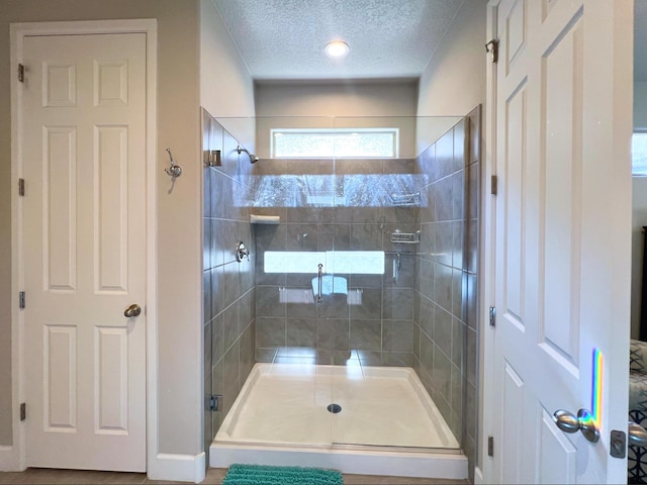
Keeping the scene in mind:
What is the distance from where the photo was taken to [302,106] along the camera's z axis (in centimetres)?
283

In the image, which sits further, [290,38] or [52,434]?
[290,38]

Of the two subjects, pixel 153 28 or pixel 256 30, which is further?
pixel 256 30

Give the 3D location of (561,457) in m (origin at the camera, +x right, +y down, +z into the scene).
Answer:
(0.65, 0.59, 0.79)

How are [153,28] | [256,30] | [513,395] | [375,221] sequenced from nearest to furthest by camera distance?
1. [513,395]
2. [153,28]
3. [256,30]
4. [375,221]

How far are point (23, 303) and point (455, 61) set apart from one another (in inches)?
117

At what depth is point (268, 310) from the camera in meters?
2.69

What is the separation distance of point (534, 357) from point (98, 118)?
2.29 metres

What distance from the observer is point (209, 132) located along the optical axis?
168 cm

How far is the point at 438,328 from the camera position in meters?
2.10

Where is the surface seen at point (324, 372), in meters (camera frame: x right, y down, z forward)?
(0.00, 1.16, 2.54)

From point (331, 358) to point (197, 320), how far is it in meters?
1.41

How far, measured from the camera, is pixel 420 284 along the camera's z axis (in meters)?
2.47

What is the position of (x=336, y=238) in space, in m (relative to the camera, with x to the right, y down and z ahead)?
(0.11, -0.03, 2.60)

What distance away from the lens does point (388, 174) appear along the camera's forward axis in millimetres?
2600

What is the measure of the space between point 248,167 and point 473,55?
1.76m

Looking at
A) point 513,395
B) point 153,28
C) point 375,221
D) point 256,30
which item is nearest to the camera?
point 513,395

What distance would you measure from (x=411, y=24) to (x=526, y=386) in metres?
2.23

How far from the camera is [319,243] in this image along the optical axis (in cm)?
262

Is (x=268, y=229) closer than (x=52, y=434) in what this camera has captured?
No

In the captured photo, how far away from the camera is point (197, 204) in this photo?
158cm

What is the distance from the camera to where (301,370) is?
102 inches

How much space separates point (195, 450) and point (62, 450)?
0.77m
